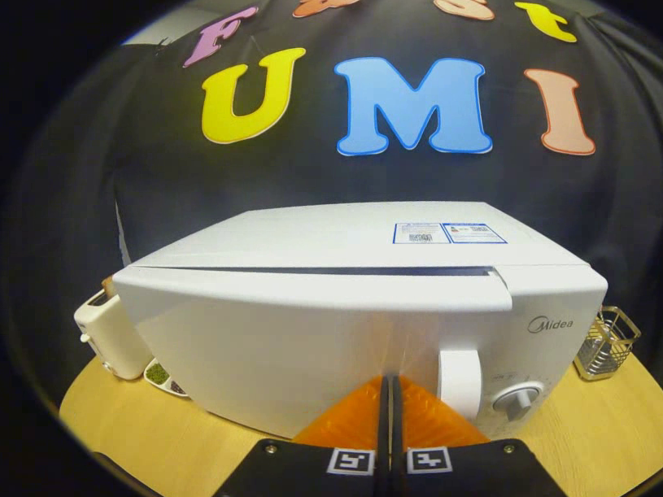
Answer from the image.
Question: Can you estimate how far the door at pixel (289, 354) is from the round dial at pixel (516, 398) in inches? A rough figure will do.
Answer: The direct distance between the round dial at pixel (516, 398) and the door at pixel (289, 354) works out to 6 in.

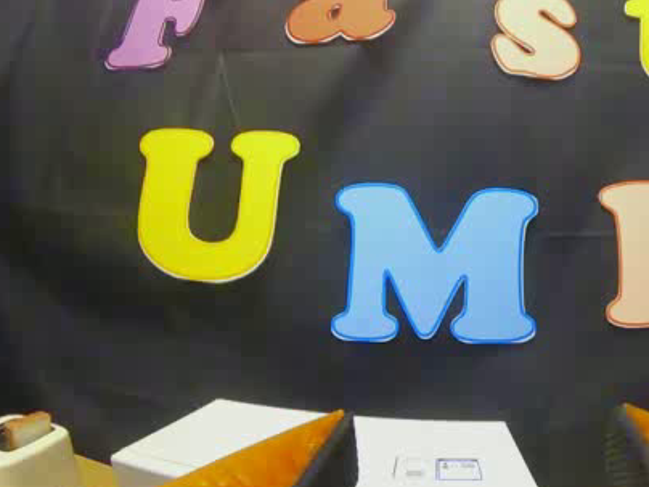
Question: Can you estimate how far the surface at (318, 142) is from the surface at (190, 262) in inches? A rough figure will do.
Answer: The direct distance between the surface at (190, 262) and the surface at (318, 142) works out to 13 in.

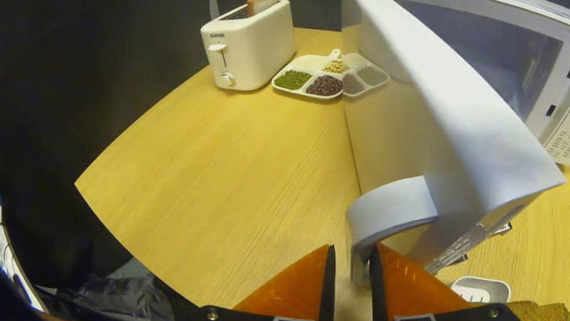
Question: Can you estimate how far the door handle at pixel (386, 211) is from the surface at (209, 51) in inches? A rough figure will do.
Answer: The direct distance between the surface at (209, 51) and the door handle at pixel (386, 211) works out to 19 in.

